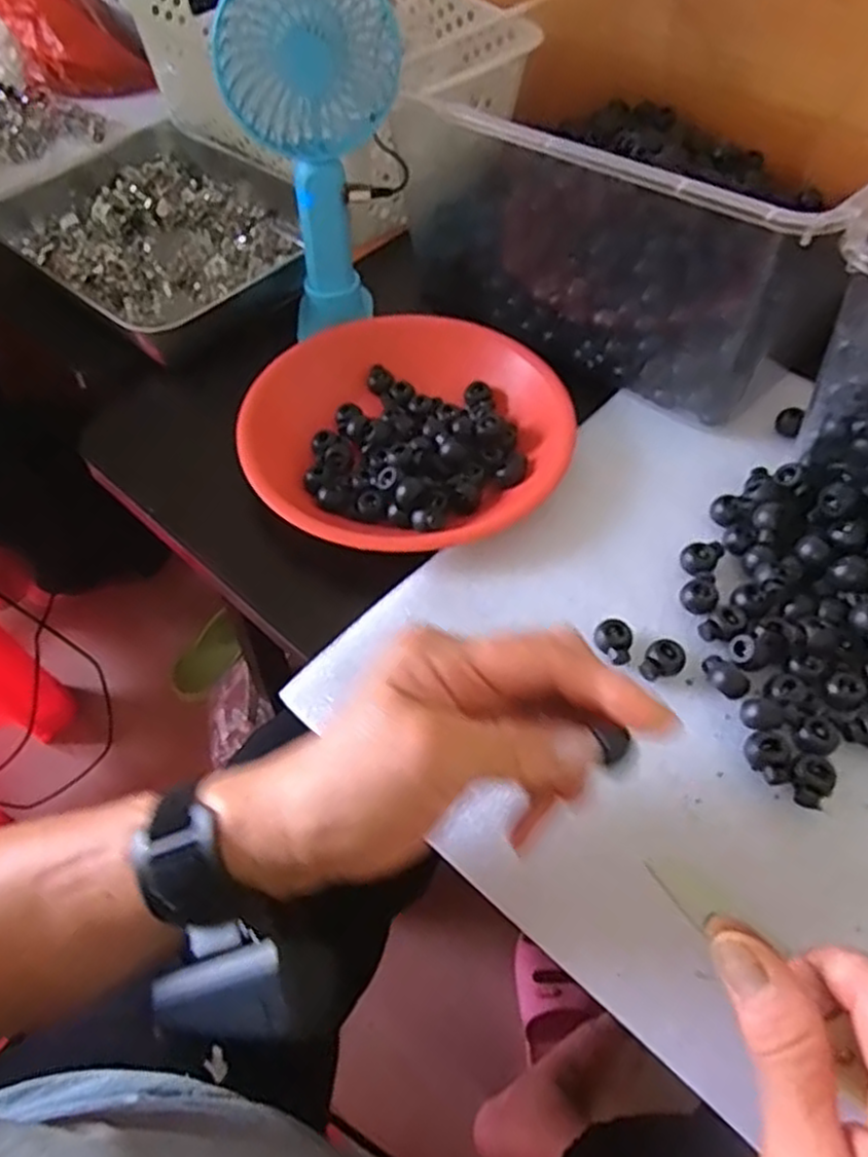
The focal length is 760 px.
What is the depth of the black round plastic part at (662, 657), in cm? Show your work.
Edge pixels: (638, 665), (685, 665)
True size ≈ 2.2 cm
Size in pixels = 685 − 638 = 47 px
Depth = focal length × true size / size in pixels = 760 × 2.2 / 47 = 35.6 cm
